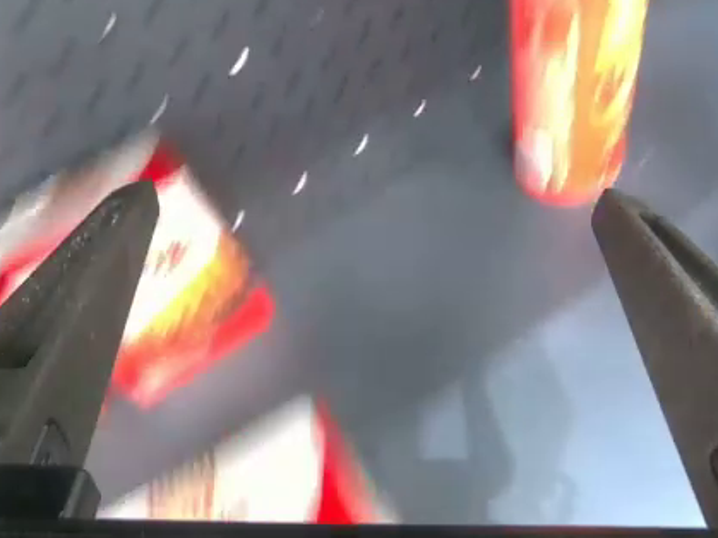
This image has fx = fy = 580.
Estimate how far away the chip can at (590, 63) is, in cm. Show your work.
Physical span ≈ 6.5 cm
Opposite edges: (511, 63), (638, 63)
Apparent span = 638 − 511 = 127 px
Depth = focal length × physical span / apparent span = 580 × 6.5 / 127 = 29.7 cm
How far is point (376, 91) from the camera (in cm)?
37.7
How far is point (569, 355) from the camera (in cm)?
31.3
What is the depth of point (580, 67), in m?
0.29
